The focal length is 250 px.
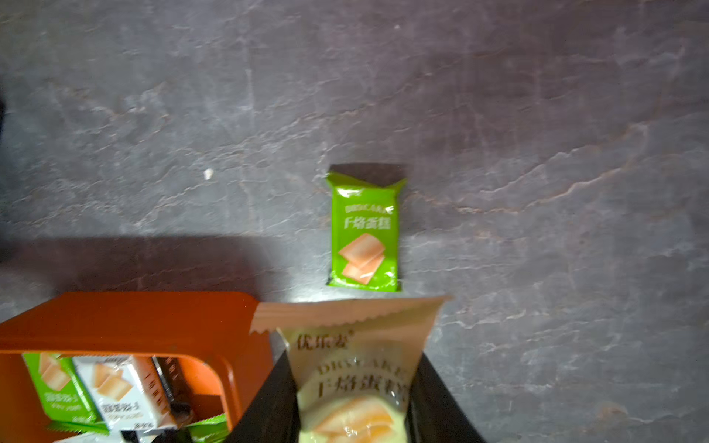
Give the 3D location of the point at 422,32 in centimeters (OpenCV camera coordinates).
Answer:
(4.3, -10.1, 14.6)

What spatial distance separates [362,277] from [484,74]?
0.139m

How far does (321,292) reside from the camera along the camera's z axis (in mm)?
189

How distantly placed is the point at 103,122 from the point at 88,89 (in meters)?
0.020

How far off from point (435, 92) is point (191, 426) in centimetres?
30.5

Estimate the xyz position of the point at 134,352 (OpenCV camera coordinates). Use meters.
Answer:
(-0.120, 0.071, 0.139)

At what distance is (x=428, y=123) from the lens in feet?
0.513

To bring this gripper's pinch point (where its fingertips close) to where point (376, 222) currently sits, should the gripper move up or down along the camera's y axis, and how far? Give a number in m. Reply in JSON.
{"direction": "up", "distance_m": 0.047}

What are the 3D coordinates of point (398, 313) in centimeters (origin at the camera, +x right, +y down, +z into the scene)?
(1.4, 2.6, 7.2)

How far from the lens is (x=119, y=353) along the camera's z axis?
0.459ft

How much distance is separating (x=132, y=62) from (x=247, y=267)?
146 millimetres

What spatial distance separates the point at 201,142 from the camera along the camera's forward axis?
17.0 cm

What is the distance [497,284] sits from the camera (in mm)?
176

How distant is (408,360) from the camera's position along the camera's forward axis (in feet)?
0.245

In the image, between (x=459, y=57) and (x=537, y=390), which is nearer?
(x=459, y=57)

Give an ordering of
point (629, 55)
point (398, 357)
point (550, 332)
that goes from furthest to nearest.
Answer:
point (550, 332)
point (629, 55)
point (398, 357)

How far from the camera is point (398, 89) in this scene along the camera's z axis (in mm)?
153

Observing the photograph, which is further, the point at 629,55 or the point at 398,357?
the point at 629,55

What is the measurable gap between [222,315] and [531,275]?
0.216 m

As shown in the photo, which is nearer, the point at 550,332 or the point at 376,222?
the point at 376,222

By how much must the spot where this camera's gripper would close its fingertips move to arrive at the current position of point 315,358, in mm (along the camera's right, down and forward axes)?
(-11, -12, -22)

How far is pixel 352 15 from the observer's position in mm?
146

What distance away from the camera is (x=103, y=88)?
0.166 m

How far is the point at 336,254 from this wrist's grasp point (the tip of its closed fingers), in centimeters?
7.5

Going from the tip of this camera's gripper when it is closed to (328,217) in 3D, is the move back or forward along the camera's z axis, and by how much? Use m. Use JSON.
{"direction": "forward", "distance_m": 0.080}

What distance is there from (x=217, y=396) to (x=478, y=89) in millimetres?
300

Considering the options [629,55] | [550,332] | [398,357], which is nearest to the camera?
[398,357]
